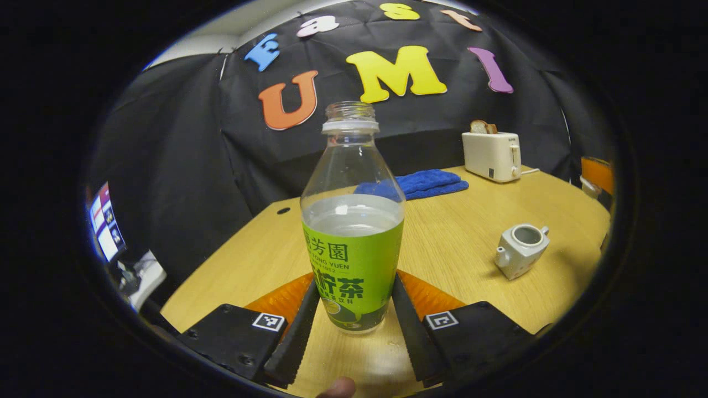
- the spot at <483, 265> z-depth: 0.161 meters
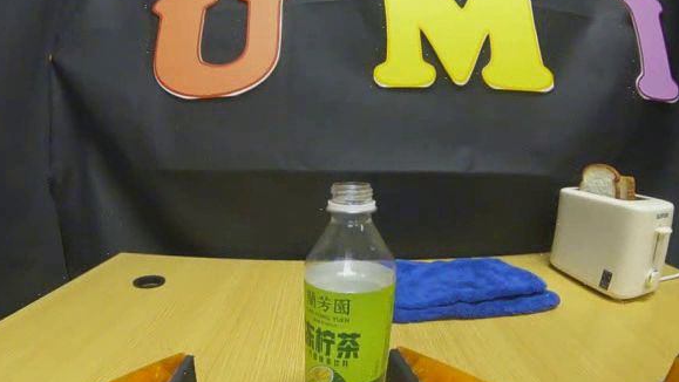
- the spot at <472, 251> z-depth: 0.610 meters
